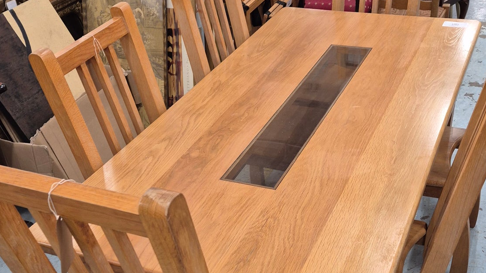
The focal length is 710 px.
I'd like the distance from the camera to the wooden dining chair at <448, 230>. 1.86 meters.
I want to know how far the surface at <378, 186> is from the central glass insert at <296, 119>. 0.49 meters.
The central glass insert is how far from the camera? 2.38 meters.
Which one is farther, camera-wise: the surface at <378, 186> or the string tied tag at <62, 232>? The surface at <378, 186>.
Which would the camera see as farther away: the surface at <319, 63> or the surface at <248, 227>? The surface at <319, 63>.
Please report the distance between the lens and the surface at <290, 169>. 2.13 meters.
